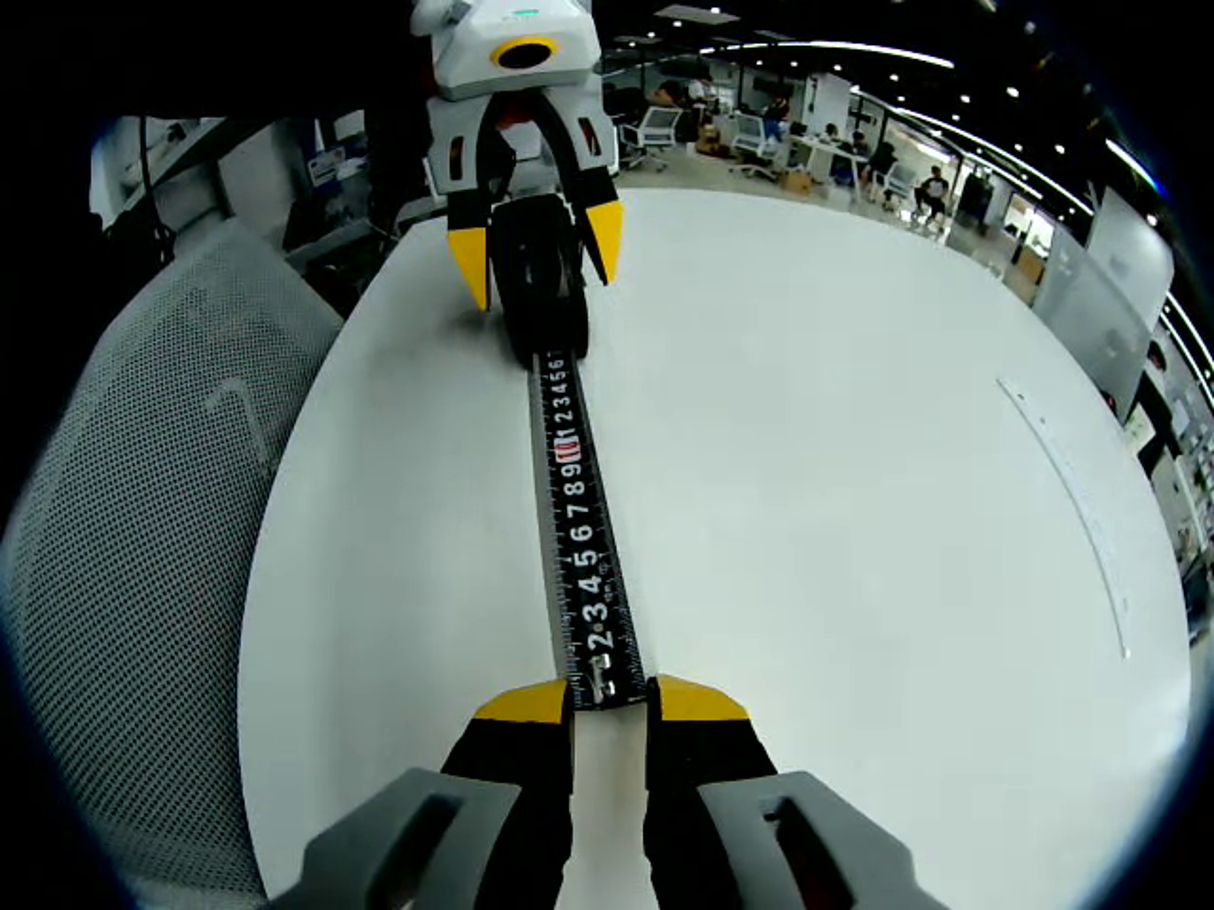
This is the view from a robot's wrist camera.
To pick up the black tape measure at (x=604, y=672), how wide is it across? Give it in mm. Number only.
23
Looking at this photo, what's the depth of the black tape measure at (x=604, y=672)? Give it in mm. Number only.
117
